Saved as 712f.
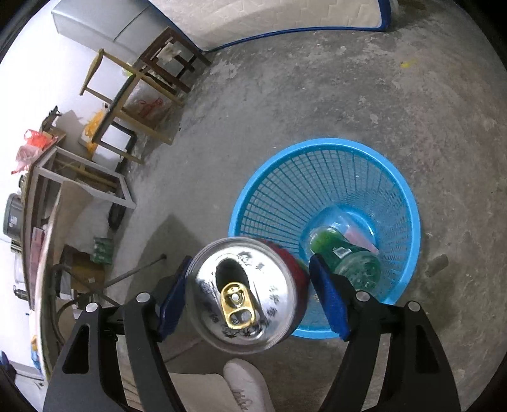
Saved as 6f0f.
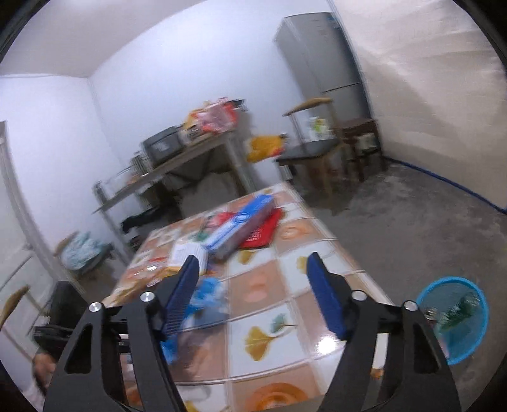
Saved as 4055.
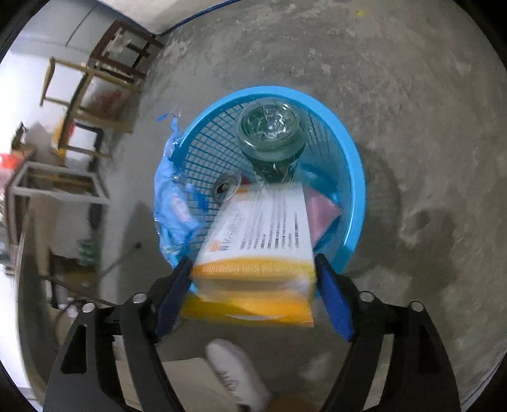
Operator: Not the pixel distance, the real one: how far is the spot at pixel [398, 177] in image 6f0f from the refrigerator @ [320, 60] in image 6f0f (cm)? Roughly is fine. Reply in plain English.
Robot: That's roughly 129 centimeters.
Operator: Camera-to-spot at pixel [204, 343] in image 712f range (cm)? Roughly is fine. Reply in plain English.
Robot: Around 50 centimeters.
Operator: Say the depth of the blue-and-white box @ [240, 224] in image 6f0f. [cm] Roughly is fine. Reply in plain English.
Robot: About 43 centimeters from the camera.
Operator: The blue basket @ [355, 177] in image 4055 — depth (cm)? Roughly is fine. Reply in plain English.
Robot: Depth: 13 centimeters.
